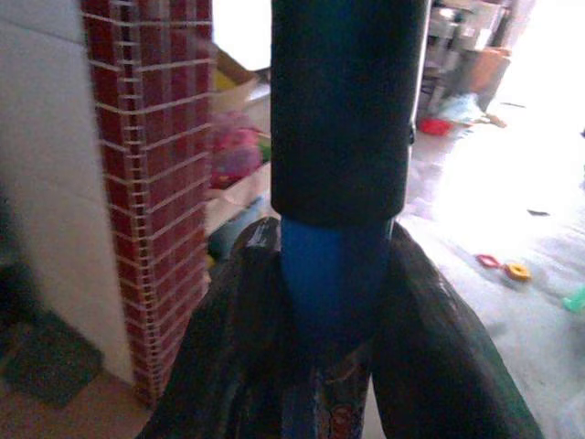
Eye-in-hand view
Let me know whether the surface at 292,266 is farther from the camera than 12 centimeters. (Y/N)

N

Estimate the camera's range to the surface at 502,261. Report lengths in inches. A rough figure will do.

55 inches

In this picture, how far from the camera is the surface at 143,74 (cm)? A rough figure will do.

44 centimeters

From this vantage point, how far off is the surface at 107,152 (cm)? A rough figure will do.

49 centimeters

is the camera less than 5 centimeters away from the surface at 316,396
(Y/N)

N

